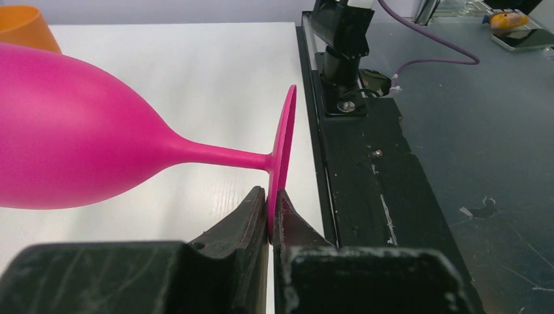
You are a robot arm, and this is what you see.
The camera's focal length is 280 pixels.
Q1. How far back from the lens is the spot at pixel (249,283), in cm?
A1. Roughly 6.9 centimetres

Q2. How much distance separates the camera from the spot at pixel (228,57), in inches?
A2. Roughly 23.3 inches

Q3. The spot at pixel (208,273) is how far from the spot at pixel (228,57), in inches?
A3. Roughly 23.7 inches

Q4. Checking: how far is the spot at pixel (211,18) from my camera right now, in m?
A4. Roughly 0.725 metres

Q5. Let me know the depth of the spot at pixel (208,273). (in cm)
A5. Roughly 4.5 centimetres

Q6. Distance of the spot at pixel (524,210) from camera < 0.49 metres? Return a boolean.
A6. True

